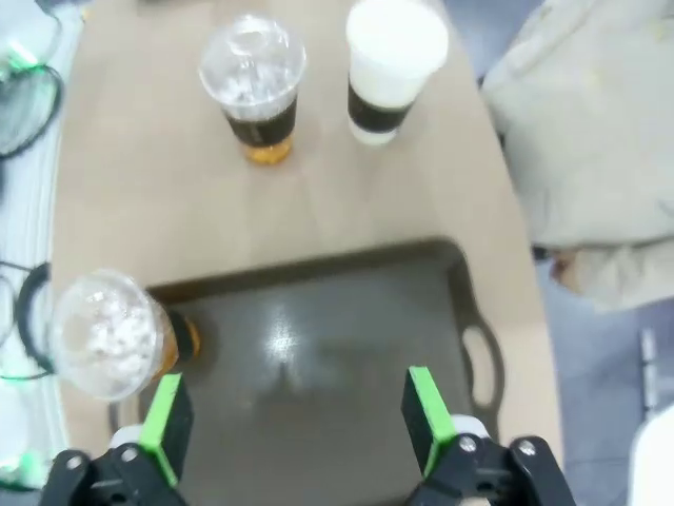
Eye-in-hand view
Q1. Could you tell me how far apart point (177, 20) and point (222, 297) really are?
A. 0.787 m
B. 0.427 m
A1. B

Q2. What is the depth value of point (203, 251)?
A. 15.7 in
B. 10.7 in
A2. A

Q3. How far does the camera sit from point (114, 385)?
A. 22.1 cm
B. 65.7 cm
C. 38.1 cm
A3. A

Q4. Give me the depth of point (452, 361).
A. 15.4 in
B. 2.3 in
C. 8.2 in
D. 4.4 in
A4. A

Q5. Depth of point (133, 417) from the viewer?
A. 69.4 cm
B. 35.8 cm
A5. B

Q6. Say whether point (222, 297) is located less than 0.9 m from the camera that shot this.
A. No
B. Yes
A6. B

